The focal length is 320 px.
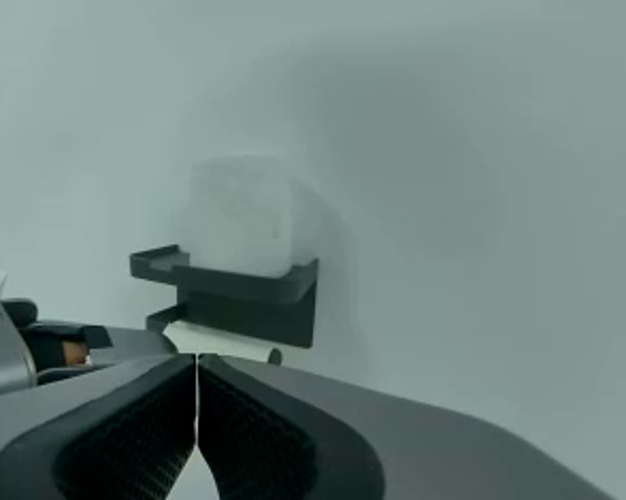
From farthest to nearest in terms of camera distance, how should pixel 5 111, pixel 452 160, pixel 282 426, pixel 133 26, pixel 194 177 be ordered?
pixel 5 111, pixel 133 26, pixel 452 160, pixel 194 177, pixel 282 426

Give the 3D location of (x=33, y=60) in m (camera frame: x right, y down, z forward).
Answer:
(-0.504, -0.349, 0.376)

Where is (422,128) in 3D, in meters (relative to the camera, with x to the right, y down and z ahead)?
(0.104, -0.106, 0.288)

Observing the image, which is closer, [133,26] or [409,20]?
[409,20]

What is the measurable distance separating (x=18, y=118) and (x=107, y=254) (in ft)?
1.21

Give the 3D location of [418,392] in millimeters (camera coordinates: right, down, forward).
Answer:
(108, 141, 325)

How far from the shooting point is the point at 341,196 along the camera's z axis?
0.31 m

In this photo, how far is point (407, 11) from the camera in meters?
0.27

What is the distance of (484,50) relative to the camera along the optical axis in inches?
10.37

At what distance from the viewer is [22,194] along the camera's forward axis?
0.42 meters

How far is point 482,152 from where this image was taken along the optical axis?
0.28 meters

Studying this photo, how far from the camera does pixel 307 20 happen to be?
0.29m

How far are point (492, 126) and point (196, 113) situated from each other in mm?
303

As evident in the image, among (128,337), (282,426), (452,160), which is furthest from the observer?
(452,160)

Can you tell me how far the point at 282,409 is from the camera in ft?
0.24

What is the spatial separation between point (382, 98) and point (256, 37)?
0.15 meters

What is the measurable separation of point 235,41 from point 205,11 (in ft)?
0.21

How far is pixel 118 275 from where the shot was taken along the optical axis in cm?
38.8

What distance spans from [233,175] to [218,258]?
0.229ft

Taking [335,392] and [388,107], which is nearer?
[335,392]

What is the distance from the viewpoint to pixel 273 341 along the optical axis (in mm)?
349

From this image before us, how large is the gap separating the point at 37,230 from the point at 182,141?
34.9cm

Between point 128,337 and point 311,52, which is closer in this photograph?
point 128,337
